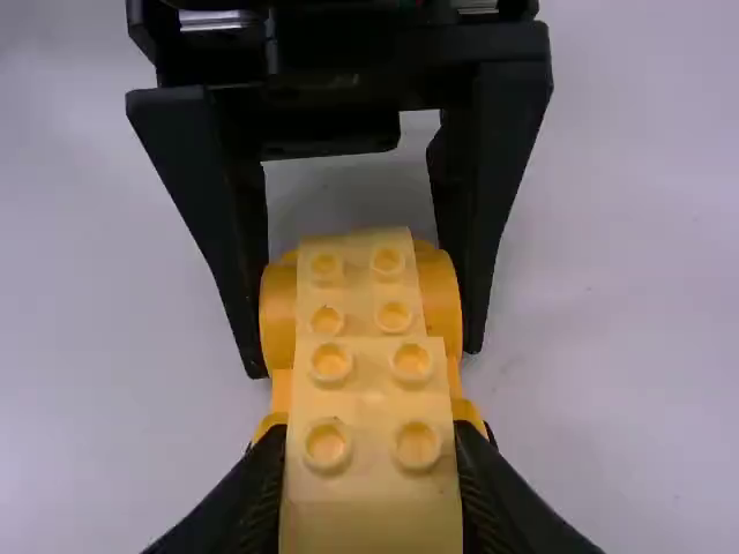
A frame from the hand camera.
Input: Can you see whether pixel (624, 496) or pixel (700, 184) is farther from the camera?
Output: pixel (700, 184)
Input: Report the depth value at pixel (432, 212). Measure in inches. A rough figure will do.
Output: 7 inches
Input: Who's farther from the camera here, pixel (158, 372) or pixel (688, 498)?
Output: pixel (158, 372)
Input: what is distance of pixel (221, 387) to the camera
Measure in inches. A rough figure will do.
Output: 6 inches
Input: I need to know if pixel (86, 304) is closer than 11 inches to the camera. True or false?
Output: true
